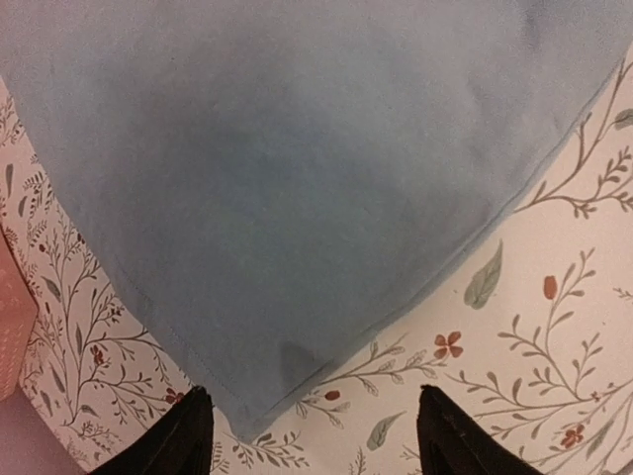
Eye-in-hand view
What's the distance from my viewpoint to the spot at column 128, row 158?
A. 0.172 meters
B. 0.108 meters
A. 0.172 meters
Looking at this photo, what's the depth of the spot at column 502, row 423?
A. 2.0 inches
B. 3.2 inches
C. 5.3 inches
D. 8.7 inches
C. 5.3 inches
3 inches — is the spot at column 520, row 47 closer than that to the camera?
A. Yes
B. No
B. No
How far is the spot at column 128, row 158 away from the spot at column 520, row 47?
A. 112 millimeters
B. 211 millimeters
B. 211 millimeters
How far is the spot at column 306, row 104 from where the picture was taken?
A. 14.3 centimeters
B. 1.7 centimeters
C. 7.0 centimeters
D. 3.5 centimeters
A. 14.3 centimeters
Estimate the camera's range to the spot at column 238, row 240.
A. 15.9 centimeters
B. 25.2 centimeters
A. 15.9 centimeters
